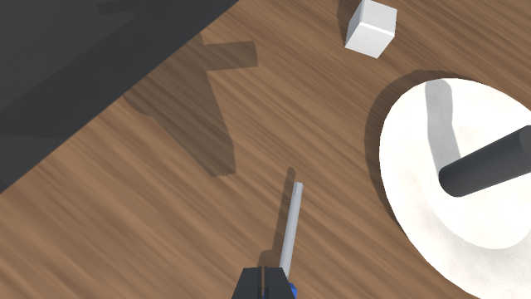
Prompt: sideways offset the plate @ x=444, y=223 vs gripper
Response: Right by 0.134 m

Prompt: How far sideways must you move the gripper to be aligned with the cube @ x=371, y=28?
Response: Right by 0.090 m

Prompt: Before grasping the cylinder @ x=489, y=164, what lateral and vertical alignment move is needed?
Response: Right by 0.147 m and up by 0.041 m

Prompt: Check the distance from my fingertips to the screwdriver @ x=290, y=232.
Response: 0.069 m

